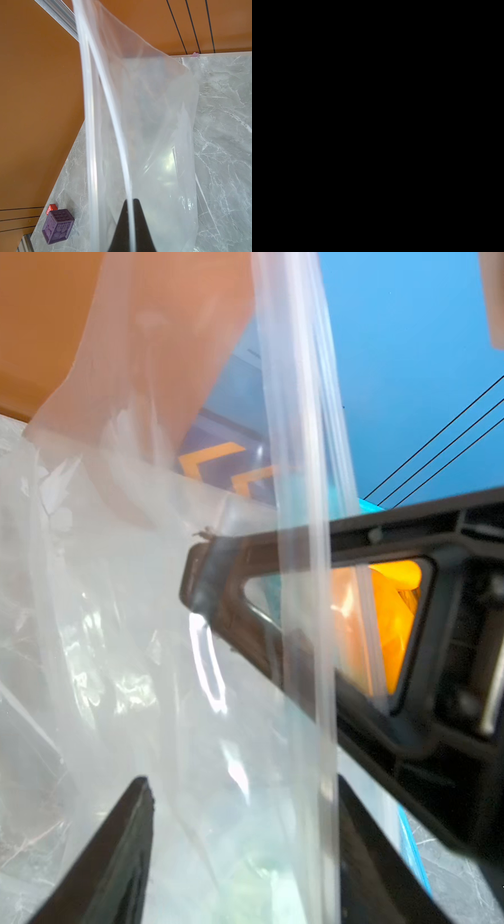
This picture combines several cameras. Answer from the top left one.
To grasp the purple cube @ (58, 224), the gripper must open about 8 cm.
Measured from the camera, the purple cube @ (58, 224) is 39 cm away.
